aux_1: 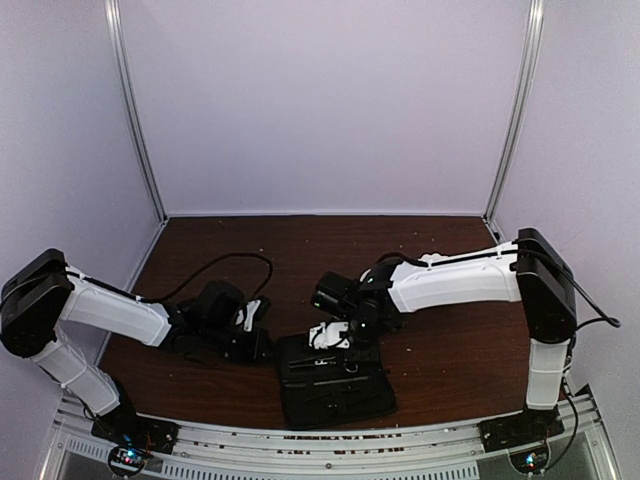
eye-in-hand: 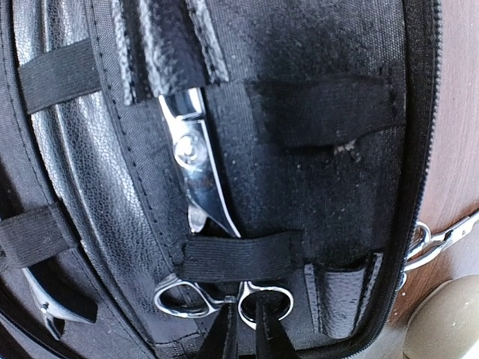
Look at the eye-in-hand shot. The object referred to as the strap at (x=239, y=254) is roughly 4 cm long.
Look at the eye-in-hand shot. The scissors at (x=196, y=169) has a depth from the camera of 7 cm.
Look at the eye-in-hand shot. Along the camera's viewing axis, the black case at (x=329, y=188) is 8 cm out.
